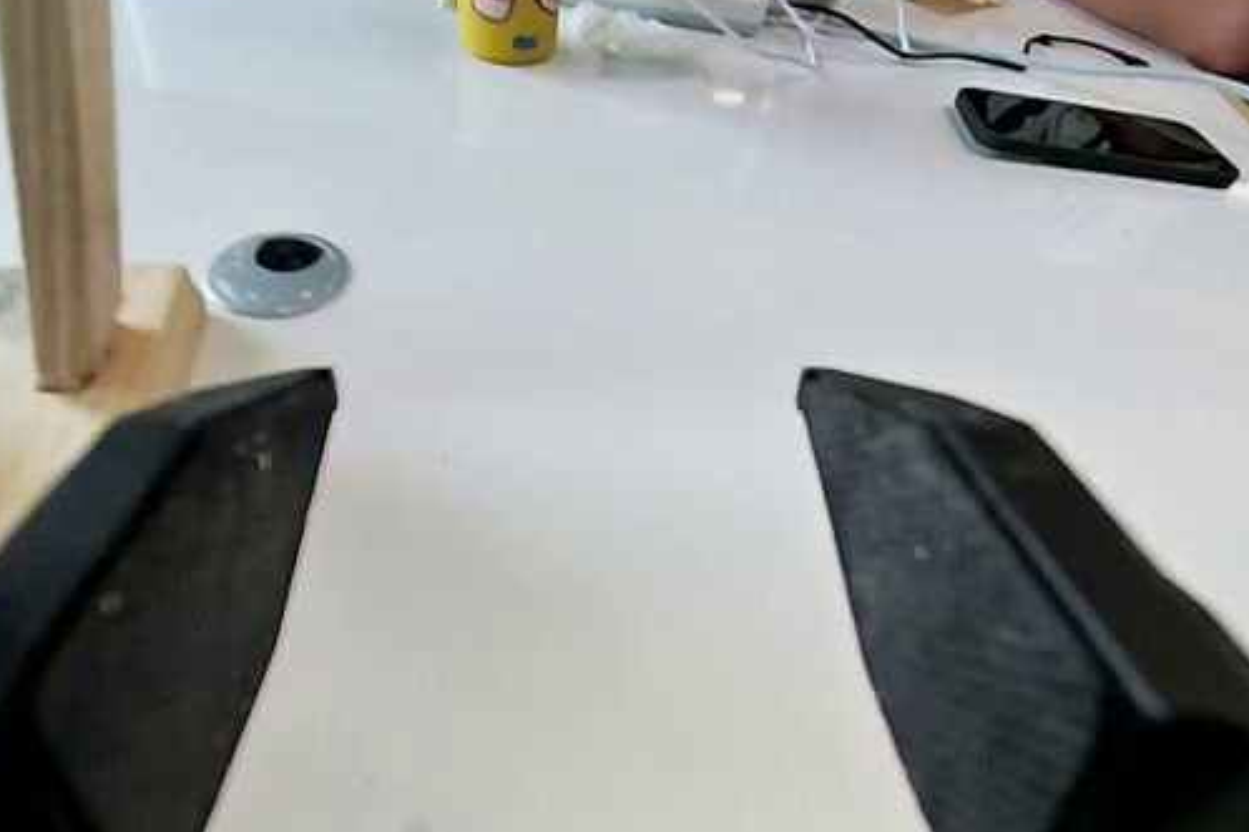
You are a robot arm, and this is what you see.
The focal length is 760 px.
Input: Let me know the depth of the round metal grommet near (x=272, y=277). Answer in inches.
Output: 13.1 inches
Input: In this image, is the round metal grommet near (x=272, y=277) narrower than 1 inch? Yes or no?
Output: no
